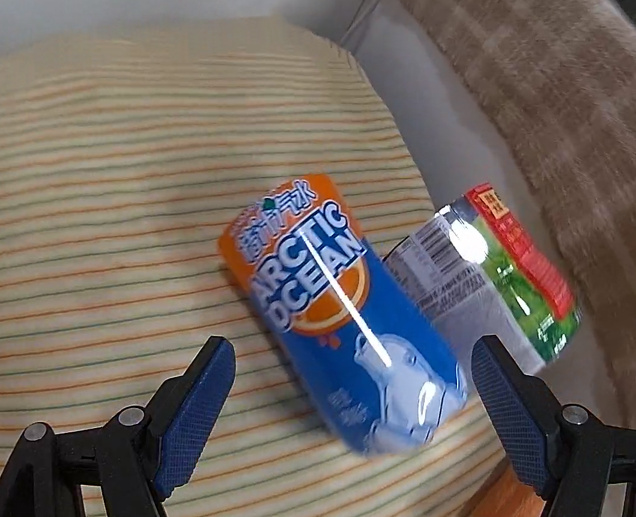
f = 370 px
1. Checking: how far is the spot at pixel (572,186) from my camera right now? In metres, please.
0.188 meters.
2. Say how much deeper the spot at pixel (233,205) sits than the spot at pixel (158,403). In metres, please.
0.126 meters.
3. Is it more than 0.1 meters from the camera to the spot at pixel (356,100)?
Yes.
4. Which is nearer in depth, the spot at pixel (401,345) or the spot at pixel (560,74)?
The spot at pixel (401,345).
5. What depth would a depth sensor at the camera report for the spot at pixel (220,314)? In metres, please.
0.182 meters.
